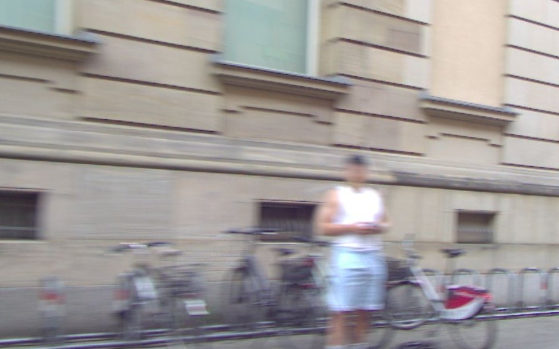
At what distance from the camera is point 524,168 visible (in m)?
10.3

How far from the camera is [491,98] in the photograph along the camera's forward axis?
33.3ft

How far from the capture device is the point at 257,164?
7.54m

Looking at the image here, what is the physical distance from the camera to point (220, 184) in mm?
7254

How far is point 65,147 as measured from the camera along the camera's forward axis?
640 centimetres

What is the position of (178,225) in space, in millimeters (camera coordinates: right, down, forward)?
(-1144, 555, 6986)

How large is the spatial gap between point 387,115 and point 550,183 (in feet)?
11.7

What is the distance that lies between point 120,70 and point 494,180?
6005mm

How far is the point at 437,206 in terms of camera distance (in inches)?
356

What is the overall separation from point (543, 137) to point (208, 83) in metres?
6.34

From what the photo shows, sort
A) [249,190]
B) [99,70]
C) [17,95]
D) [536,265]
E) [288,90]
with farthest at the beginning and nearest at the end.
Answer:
[536,265]
[288,90]
[249,190]
[99,70]
[17,95]

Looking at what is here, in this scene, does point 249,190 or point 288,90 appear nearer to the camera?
point 249,190

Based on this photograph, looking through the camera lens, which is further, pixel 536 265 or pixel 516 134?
pixel 516 134

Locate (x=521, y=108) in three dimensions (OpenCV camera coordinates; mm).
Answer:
(4047, -1041, 10367)

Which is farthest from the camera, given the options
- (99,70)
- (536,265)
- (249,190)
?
(536,265)

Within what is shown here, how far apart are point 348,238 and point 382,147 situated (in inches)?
153

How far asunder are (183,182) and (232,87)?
1.38 metres

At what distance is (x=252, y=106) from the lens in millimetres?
7891

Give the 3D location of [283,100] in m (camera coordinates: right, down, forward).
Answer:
(0.05, -0.91, 8.04)

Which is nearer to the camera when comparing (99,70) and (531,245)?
(99,70)

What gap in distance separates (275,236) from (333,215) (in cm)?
262

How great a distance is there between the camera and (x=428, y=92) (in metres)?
9.42

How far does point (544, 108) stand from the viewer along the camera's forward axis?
422 inches
